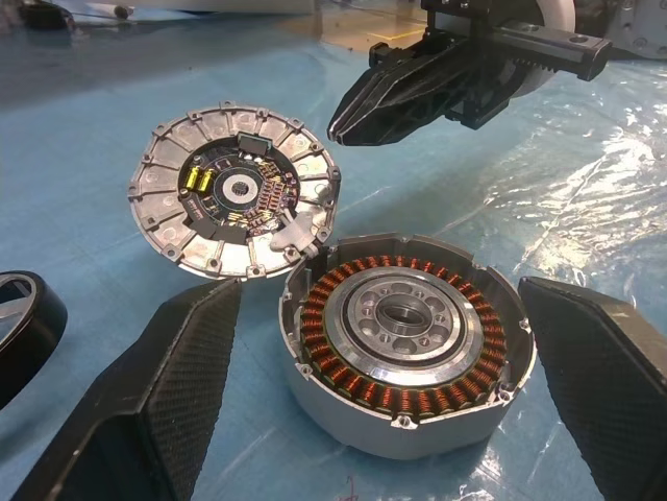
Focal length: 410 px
depth to the housing at <406, 338> - 5.8 inches
dist the point at <352, 437> to the housing at <406, 338> - 1.5 inches
the point at <142, 337> depth value - 2.8 inches
camera range to the point at <242, 246> - 6.8 inches
the point at <242, 246> distance from the point at <603, 149> - 13.6 inches
depth of the point at <54, 19> - 23.1 inches
measured depth of the point at <323, 181> - 7.7 inches
